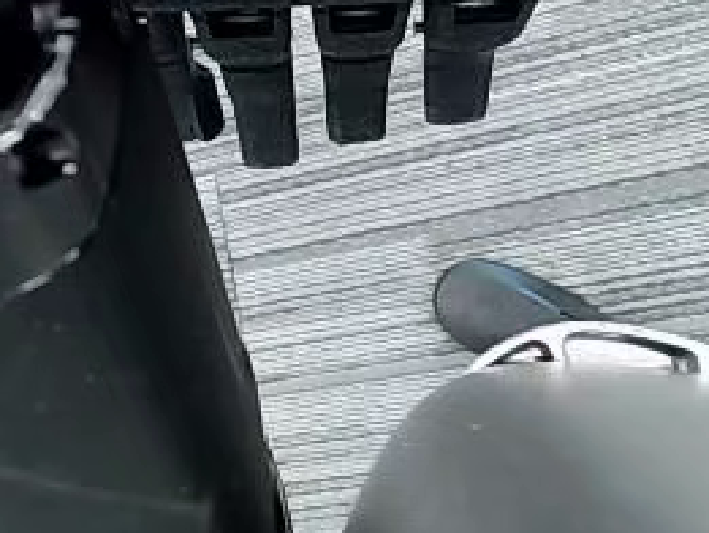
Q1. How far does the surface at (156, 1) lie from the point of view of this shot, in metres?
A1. 0.070 metres.

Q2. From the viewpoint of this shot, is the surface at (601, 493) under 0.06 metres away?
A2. No.

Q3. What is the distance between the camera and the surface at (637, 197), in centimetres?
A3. 55.9 centimetres.

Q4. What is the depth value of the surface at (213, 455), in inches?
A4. 3.0 inches.

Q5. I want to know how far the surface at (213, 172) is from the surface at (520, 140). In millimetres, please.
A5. 225 millimetres.

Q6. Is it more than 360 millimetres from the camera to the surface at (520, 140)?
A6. Yes.

